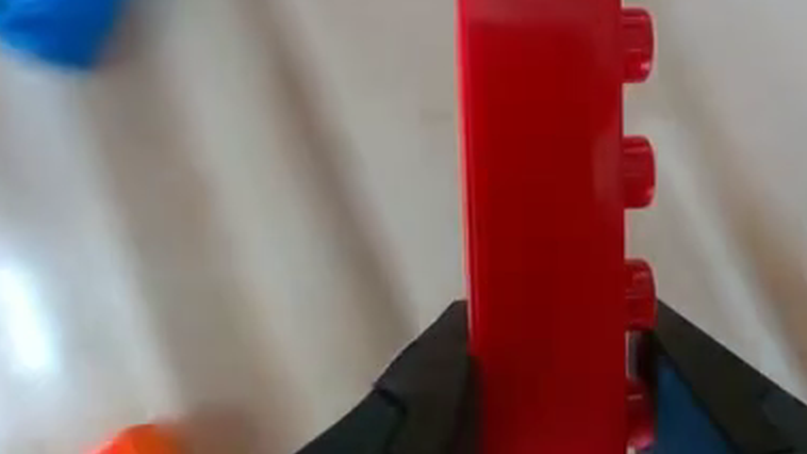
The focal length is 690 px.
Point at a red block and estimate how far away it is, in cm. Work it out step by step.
Pixel: (544, 233)
Edges: (465, 238), (625, 235)
Size in pixels = sqrt((625 - 465)**2 + (238 - 235)**2) = 160 px
True size ~ 2.0 cm
Distance = focal length * true size / size in pixels = 690 * 2.0 / 160 = 8.6 cm
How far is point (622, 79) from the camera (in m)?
0.084
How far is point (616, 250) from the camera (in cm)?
8.6
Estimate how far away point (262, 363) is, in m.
0.213
